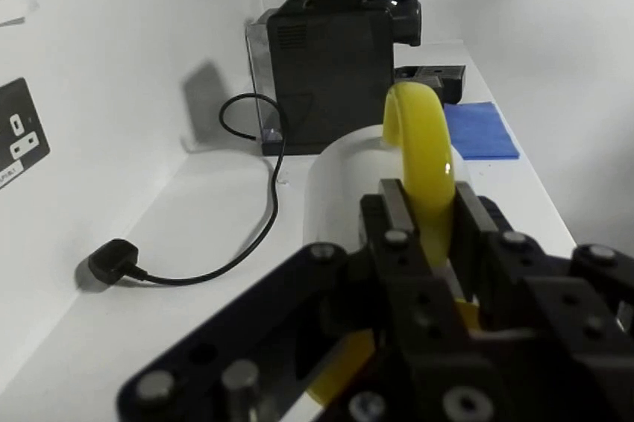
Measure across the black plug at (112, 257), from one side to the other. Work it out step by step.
Physical size ≈ 4.2 cm
Opposite edges: (104, 245), (124, 275)
Size in pixels = sqrt((124 - 104)^2 + (275 - 245)^2) = 36 px
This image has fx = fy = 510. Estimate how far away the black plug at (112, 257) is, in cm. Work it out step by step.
Depth = focal length * physical size / size in pixels = 510 * 4.2 / 36 = 59.5 cm
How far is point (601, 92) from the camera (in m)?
1.46
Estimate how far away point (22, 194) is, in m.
0.51
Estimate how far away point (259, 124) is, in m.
0.87
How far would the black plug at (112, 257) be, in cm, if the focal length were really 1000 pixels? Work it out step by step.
Depth = focal length * physical size / size in pixels = 1000 * 4.2 / 36 = 116.7 cm
